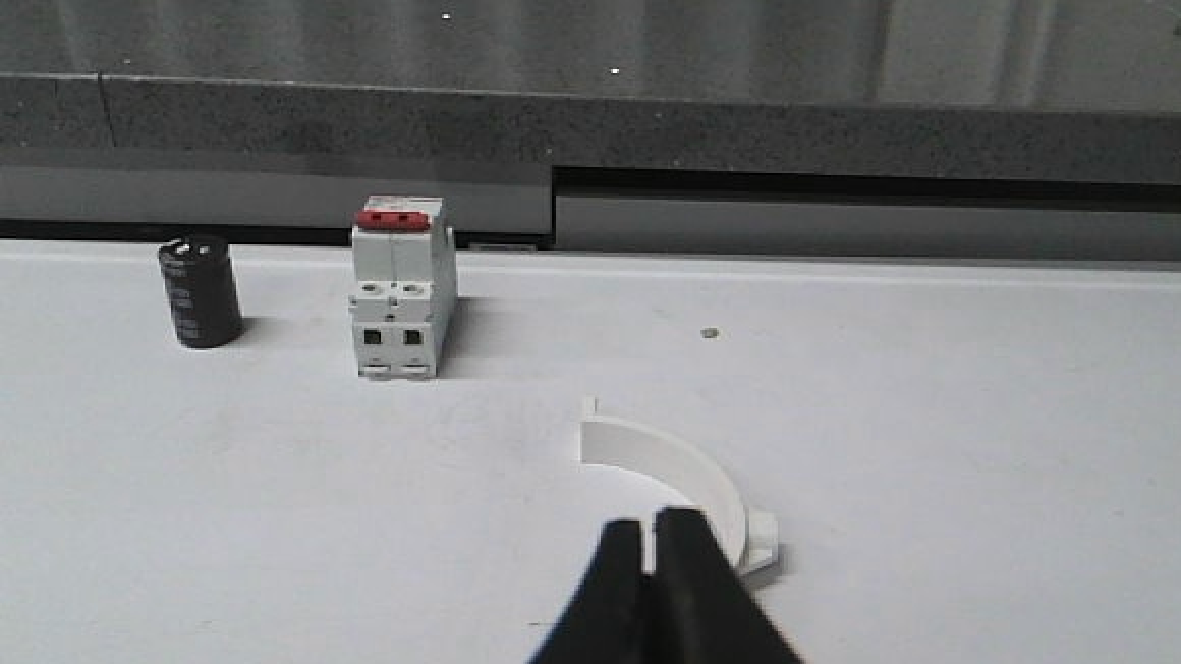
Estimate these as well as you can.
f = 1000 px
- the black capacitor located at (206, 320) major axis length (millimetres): 53
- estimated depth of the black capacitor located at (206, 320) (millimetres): 467
